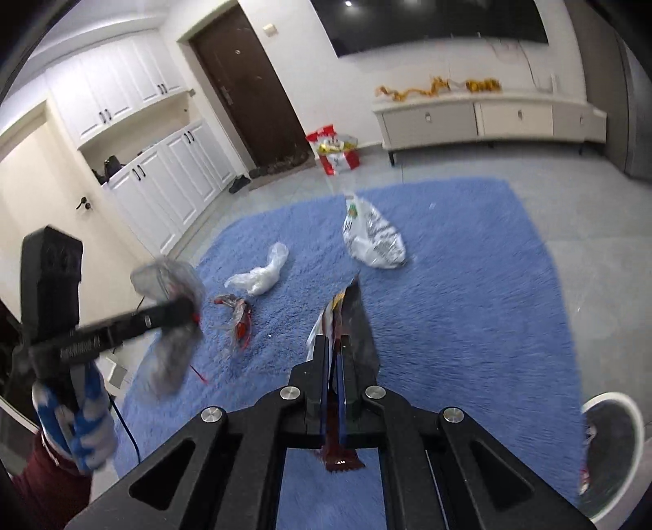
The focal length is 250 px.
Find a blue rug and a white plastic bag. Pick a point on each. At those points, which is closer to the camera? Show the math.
Blue rug: at (469, 324), depth ≈ 20.4 cm
White plastic bag: at (372, 240), depth ≈ 29.0 cm
Compare the depths: 20.4 < 29.0
Closer to the camera: blue rug
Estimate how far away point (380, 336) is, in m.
0.235
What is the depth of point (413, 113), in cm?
121.6
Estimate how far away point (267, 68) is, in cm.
177.3
